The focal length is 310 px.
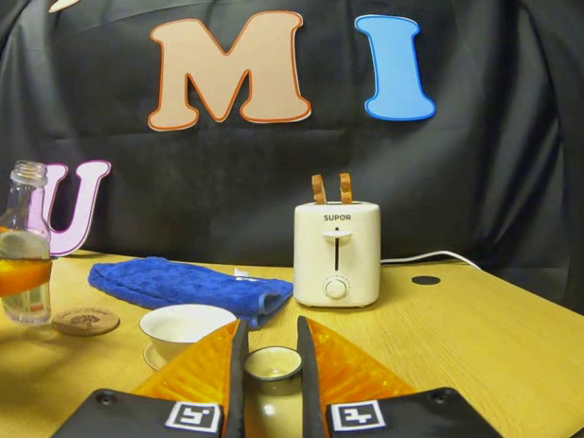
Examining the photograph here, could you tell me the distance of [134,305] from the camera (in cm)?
41.5

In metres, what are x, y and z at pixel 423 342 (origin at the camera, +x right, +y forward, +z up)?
(0.151, 0.300, -0.164)

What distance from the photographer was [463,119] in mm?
577

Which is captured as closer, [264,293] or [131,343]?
[131,343]

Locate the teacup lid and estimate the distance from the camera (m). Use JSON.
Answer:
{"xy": [274, 365], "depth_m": 0.119}

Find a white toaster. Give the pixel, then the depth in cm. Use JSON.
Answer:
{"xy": [335, 254], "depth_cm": 41.9}

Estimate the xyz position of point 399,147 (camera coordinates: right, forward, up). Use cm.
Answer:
(24.1, 62.6, 17.6)

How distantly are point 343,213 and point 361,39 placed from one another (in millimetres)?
514

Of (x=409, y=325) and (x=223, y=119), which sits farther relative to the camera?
(x=223, y=119)

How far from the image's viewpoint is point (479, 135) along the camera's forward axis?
1.880 ft

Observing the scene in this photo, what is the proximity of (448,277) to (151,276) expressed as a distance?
0.549 metres

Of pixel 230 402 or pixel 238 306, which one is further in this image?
pixel 238 306

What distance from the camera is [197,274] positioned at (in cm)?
52.5

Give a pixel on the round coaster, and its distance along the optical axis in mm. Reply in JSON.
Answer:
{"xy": [86, 321], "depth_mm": 318}

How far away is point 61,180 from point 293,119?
0.693m

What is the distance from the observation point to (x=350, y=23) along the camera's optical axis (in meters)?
0.586

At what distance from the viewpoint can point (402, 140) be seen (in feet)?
2.045

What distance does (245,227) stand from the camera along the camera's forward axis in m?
0.710

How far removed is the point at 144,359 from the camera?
26.0 centimetres

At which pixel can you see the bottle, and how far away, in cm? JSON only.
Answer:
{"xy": [25, 250], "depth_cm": 20.2}

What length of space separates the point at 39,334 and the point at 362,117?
732 millimetres

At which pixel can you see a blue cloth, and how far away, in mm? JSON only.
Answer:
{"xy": [181, 286], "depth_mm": 445}
